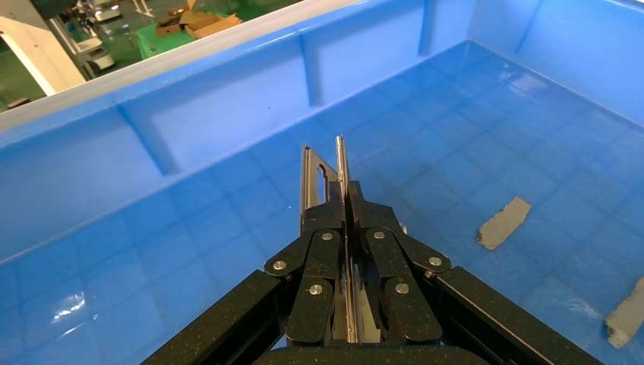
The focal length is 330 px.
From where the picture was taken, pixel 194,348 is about 75 millimetres away.
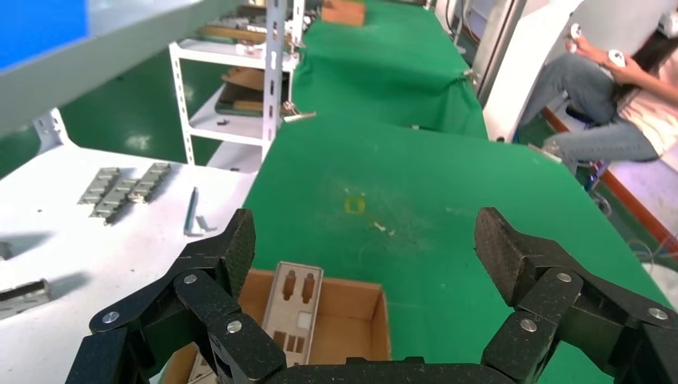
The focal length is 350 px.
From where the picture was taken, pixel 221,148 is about 1792 millimetres away.
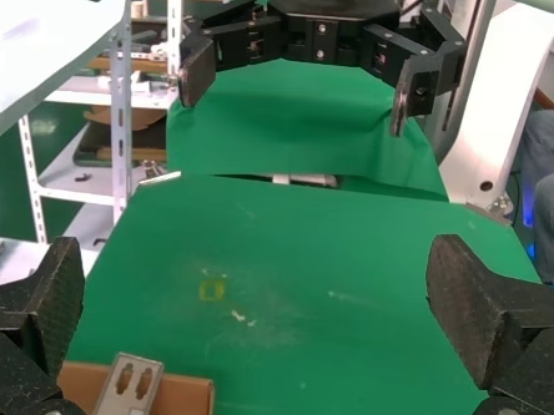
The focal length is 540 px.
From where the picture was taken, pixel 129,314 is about 624 millimetres away.
